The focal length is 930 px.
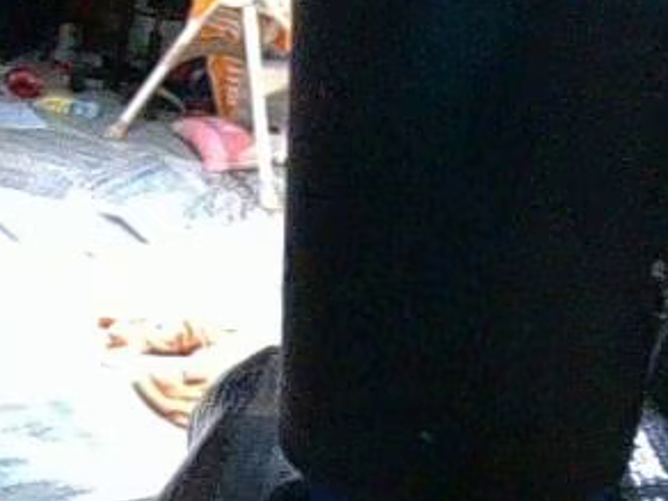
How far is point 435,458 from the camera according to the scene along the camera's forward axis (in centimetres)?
5.6

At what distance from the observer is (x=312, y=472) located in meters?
0.061

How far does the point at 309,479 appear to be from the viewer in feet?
0.203

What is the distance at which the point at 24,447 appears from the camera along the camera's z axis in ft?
4.586

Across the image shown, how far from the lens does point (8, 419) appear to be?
1450 millimetres

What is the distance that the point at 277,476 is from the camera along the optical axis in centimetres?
6.1
